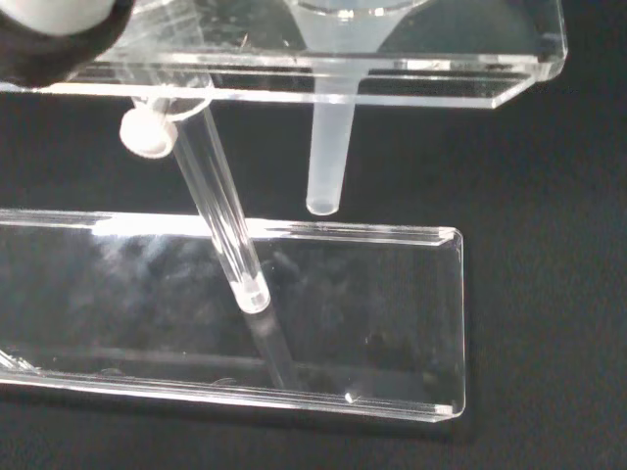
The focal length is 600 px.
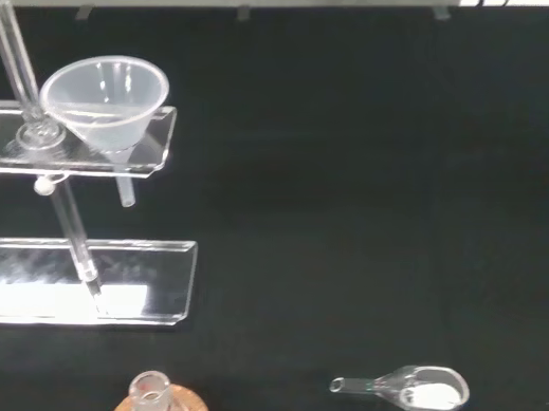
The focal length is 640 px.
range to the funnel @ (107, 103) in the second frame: 48.1 cm.
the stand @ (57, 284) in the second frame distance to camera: 60.7 cm.
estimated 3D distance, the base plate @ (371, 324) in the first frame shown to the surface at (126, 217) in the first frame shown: 15.3 cm.
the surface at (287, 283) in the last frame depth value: 60.7 cm.
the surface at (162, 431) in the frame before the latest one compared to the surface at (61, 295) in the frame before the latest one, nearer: The surface at (162, 431) in the frame before the latest one.
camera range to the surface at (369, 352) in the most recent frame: 55.4 cm.
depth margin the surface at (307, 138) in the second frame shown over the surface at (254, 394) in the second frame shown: 23.7 cm.
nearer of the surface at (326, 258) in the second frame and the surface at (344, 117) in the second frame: The surface at (326, 258) in the second frame.
